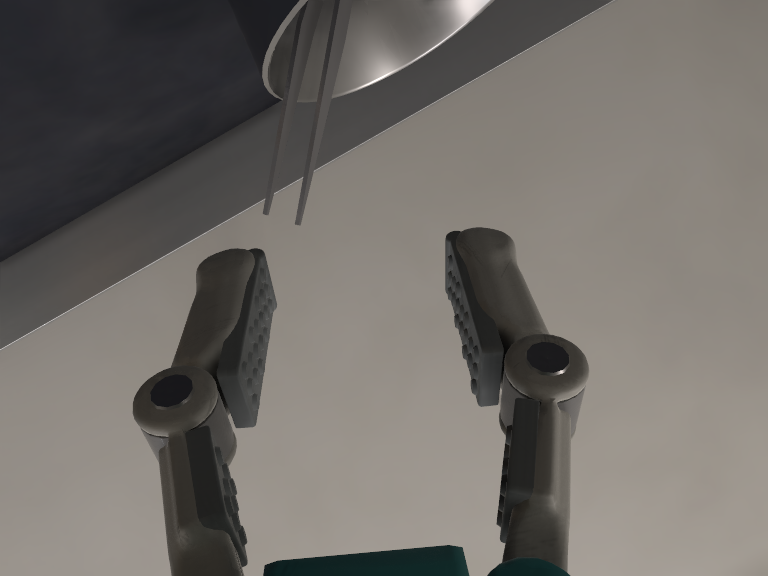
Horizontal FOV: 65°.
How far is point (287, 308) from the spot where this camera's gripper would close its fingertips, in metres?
0.32

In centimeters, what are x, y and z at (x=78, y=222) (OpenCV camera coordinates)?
(-17.1, -3.7, 33.8)

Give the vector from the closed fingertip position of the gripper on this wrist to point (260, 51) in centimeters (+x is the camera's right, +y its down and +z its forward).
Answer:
(-2.3, -5.6, 1.7)

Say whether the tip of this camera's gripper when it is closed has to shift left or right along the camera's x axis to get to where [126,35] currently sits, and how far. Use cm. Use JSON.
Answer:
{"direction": "left", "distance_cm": 8.3}

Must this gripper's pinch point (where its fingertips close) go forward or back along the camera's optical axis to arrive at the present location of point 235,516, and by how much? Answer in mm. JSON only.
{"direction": "back", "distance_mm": 36}

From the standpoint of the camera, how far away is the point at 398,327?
433 mm

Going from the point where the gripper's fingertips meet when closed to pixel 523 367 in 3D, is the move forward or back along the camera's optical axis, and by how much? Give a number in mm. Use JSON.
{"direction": "back", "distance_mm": 27}

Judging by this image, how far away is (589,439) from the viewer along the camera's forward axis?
1.410 feet

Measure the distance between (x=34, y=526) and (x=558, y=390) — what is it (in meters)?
0.48

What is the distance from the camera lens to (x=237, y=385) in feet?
0.32

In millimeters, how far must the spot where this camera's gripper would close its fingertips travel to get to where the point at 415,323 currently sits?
314

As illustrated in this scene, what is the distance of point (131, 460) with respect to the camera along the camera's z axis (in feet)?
1.45

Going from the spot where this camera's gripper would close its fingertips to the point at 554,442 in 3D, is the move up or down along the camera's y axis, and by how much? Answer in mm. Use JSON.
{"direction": "down", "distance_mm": 19}

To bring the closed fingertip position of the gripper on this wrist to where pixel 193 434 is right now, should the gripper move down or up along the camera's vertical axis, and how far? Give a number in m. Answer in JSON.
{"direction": "down", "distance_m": 0.019}

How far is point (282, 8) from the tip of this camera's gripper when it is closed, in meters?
0.06

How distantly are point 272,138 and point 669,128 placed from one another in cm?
27.9

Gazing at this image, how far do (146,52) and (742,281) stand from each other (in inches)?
15.90

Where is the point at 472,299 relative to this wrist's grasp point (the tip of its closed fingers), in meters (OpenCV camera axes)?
(0.020, 0.000, -0.013)

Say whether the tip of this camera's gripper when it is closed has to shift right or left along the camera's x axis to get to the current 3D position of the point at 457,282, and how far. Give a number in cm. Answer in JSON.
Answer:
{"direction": "right", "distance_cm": 1.9}

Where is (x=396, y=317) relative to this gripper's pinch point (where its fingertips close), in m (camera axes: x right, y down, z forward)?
(0.014, 0.019, 0.313)
